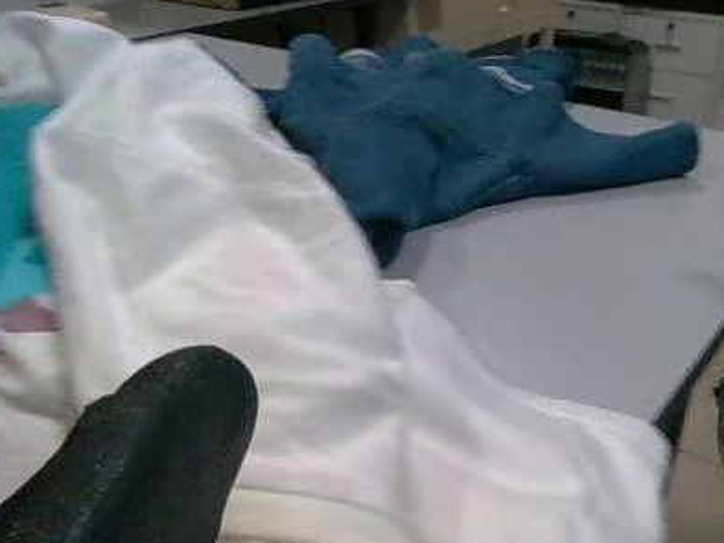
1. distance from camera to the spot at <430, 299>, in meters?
Roughly 0.342 meters
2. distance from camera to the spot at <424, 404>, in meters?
Roughly 0.226 meters
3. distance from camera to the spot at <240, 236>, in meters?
Roughly 0.242 meters
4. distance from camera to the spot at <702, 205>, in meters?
Roughly 0.435 meters
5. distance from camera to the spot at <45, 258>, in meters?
Roughly 0.241 meters
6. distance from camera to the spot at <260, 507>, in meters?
Roughly 0.170 meters
